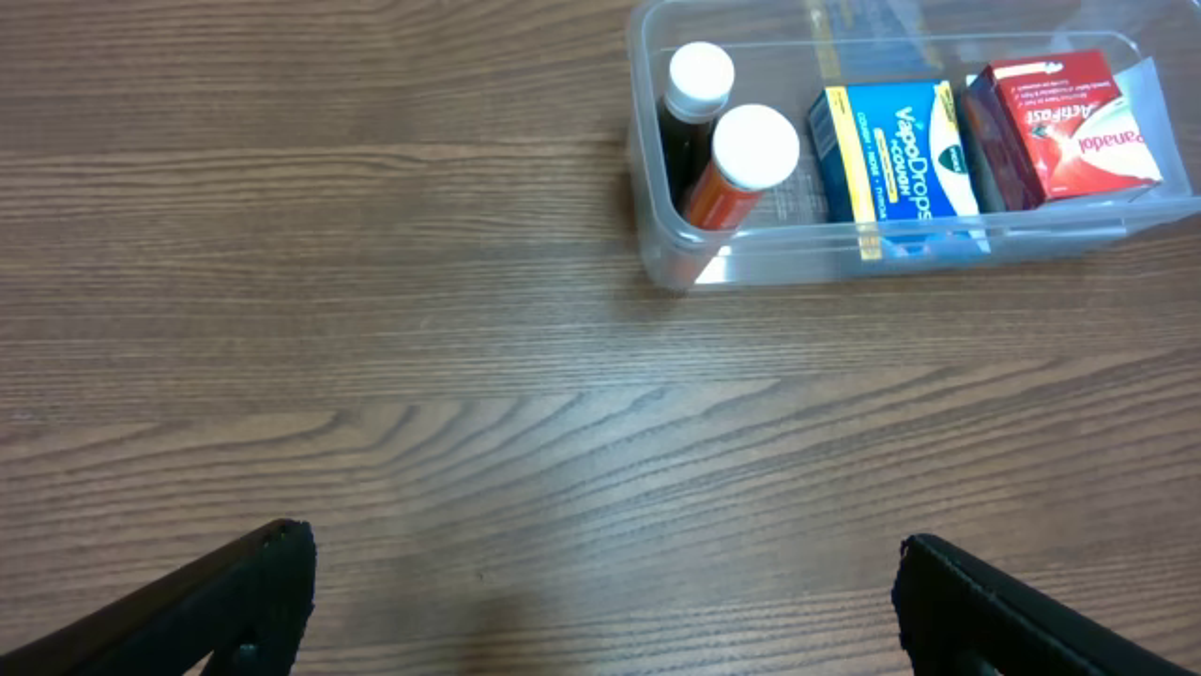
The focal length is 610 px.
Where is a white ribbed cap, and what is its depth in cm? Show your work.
Pixel: (702, 66)
Opposite edges: (689, 122), (708, 44)
Size in pixels = √((708 - 689)² + (122 - 44)²) = 80 px
True size ≈ 3.5 cm
Distance from the camera = focal length · true size / size in pixels = 610 · 3.5 / 80 = 26.7 cm
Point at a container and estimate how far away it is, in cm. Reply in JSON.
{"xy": [807, 46], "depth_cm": 33.3}
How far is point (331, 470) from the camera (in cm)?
32.4
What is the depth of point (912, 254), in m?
0.330
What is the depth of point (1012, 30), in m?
0.333
